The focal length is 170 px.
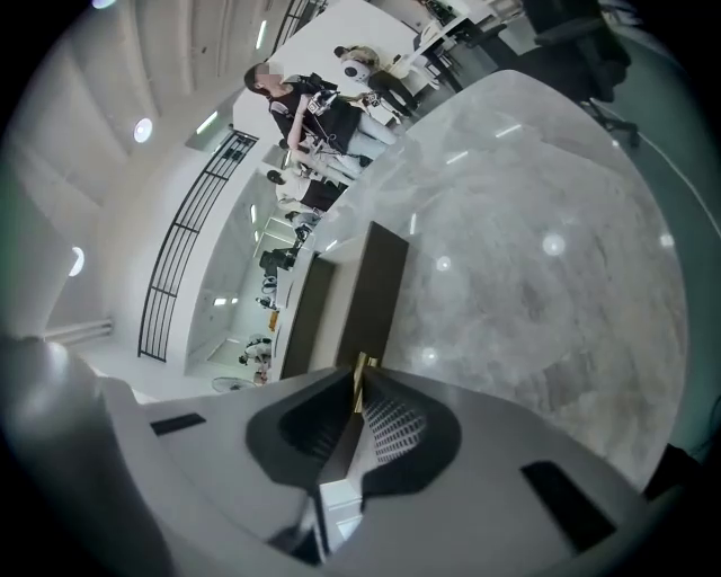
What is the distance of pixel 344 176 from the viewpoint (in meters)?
2.584

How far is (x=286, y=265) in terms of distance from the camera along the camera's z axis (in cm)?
287.7

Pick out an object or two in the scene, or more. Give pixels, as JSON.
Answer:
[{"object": "drawer handle", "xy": [359, 389]}]

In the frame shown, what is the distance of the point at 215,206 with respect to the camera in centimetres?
287.9

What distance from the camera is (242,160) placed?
10.194ft

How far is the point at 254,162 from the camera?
10.636 ft

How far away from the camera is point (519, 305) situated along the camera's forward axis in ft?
0.418

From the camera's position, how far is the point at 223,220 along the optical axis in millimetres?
2987
